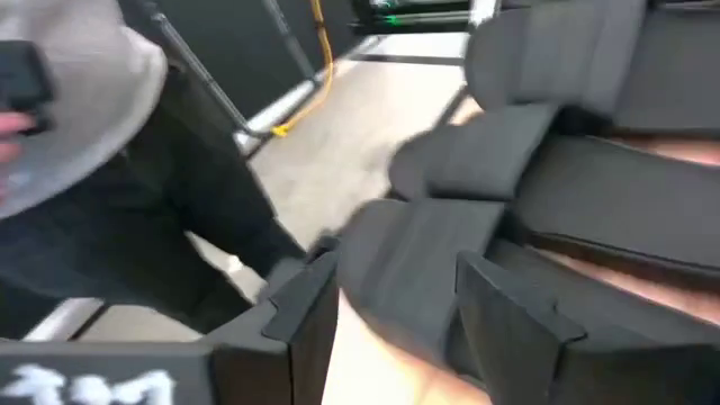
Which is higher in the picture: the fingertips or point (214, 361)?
The fingertips
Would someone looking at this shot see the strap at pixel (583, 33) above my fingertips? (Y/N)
Y
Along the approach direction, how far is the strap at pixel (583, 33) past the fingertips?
Approx. 21.0 centimetres
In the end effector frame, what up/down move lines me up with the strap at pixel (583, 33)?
8.2 centimetres up
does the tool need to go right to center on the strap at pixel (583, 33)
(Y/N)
Y
